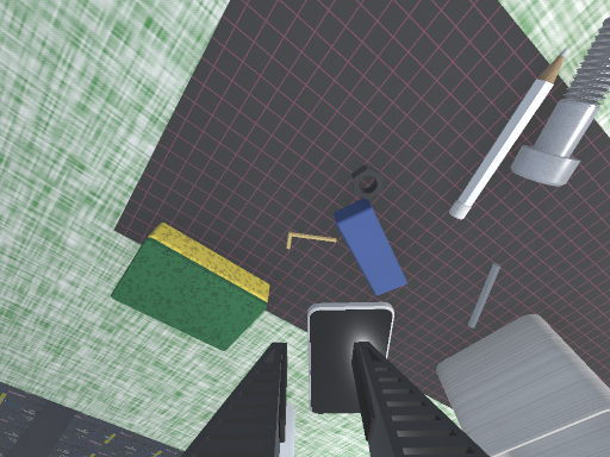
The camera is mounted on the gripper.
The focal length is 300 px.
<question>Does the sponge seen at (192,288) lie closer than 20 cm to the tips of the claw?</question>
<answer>Yes.</answer>
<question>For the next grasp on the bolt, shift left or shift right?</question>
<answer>right</answer>
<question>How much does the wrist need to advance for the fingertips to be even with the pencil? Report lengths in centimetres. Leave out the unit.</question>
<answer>10.0</answer>
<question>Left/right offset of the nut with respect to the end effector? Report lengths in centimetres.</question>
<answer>right by 4.1</answer>
